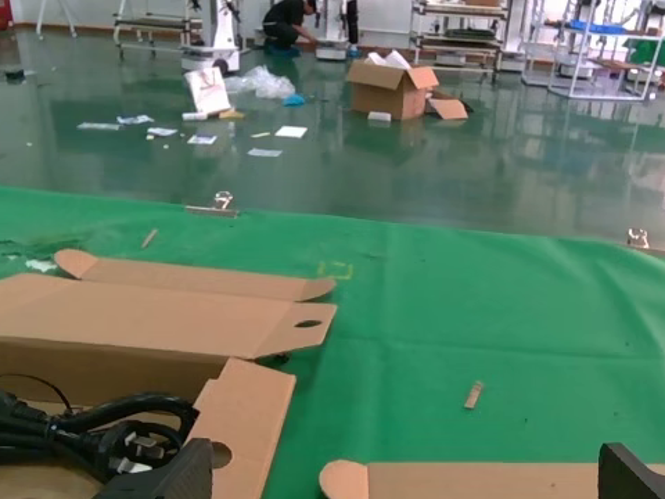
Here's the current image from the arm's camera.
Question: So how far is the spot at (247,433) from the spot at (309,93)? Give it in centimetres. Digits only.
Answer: 479.2

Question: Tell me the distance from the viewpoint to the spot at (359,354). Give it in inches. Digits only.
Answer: 19.6

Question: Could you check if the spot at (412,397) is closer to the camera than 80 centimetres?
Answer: Yep

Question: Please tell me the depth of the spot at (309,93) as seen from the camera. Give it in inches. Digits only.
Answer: 192.0

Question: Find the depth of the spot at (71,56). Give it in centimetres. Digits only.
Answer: 558.9

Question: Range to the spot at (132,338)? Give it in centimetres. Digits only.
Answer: 43.0

